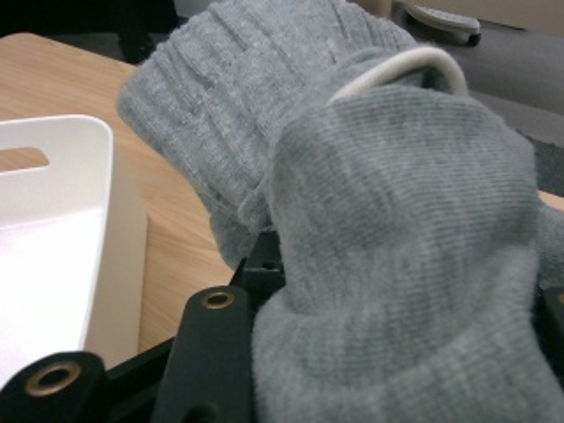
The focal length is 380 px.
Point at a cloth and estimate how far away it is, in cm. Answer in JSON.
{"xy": [363, 161], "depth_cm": 6.8}
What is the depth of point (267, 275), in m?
0.088
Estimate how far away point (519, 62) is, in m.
1.669
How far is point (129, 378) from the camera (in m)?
0.068
